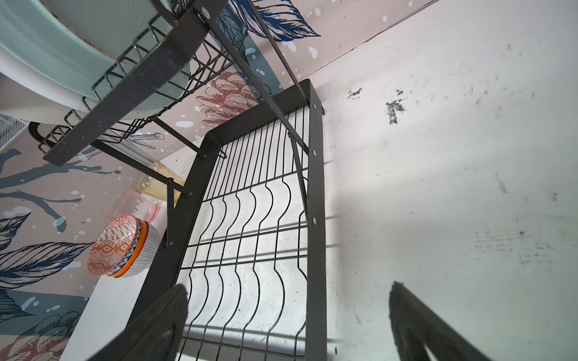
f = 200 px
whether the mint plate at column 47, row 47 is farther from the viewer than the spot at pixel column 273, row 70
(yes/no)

no

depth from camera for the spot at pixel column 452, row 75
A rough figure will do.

29 centimeters

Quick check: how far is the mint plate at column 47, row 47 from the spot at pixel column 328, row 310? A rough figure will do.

33 centimeters

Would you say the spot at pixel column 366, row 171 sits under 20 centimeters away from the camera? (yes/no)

no

